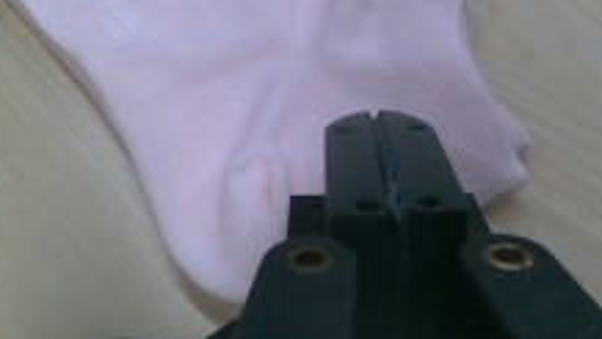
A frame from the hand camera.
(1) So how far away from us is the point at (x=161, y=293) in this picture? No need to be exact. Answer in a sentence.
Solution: The depth is 0.12 m.
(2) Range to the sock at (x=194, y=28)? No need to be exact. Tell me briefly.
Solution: Close to 0.14 m.
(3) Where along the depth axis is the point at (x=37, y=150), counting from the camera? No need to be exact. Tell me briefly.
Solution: Roughly 0.14 m.
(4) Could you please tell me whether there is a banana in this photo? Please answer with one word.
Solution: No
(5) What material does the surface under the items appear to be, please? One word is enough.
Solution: Wood
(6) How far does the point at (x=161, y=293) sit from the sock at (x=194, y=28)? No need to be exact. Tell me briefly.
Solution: Best guess: 0.06 m.
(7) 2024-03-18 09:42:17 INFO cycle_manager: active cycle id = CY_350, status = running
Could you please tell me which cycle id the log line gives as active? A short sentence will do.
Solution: The active cycle id is CY_350.
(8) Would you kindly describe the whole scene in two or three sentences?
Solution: A pale pink sock with a ribbed cuff lies on a light wooden surface. The closed black jaws of a gripper reach in from the bottom of the view, partly covering the sock.
